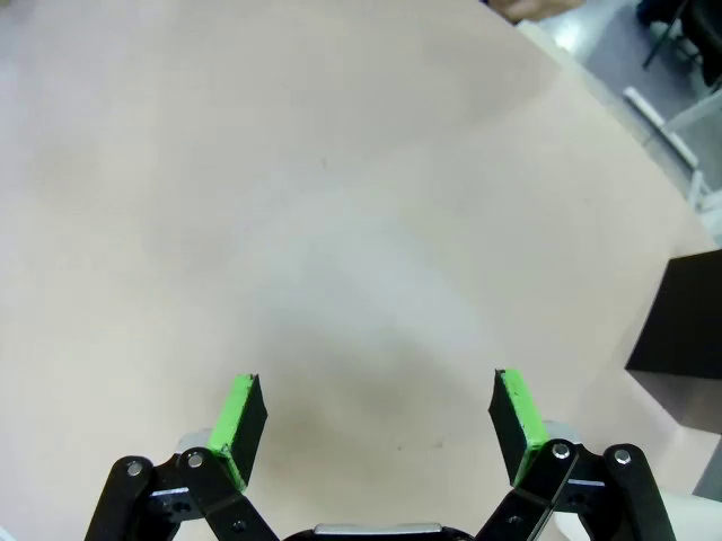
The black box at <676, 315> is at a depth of 25.1 cm.
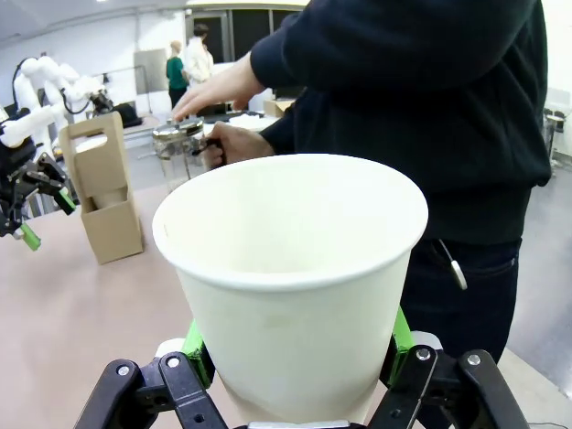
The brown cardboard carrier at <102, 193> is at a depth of 54.3 cm.
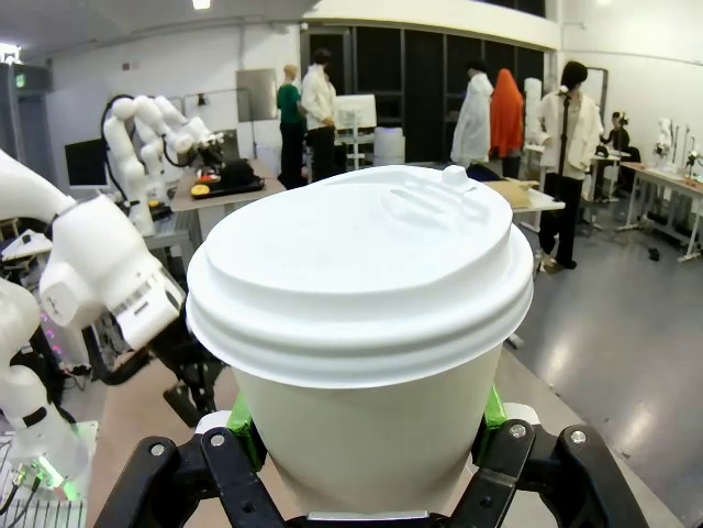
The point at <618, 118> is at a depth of 464.7 cm.
